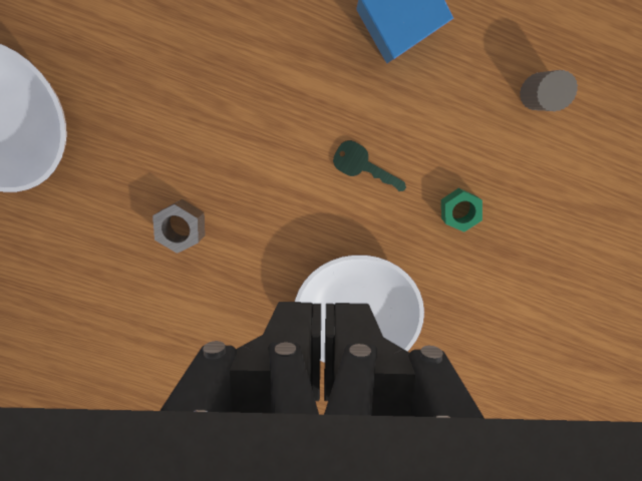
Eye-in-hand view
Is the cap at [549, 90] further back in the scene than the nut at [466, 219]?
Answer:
No.
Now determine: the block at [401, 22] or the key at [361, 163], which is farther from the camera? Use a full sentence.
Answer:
Of the block at [401, 22] and the key at [361, 163], the one with the larger depth is the key.
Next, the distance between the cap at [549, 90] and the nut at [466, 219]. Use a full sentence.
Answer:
Measured in 3D, the distance from the cap at [549, 90] to the nut at [466, 219] is 0.096 meters.
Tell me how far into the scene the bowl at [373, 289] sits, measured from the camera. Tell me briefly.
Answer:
The depth at the bowl at [373, 289] is 0.328 meters.
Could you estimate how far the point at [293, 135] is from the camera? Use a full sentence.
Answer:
The camera is separated from the point at [293, 135] by 0.297 meters.
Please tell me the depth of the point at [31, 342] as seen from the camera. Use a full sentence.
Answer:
The range from the camera to the point at [31, 342] is 0.360 meters.
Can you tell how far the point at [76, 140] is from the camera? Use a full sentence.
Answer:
The point at [76, 140] lies at roughly 0.304 meters from the camera.
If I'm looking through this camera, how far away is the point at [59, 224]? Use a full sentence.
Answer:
Seen from the camera, the point at [59, 224] lies at a depth of 0.325 meters.
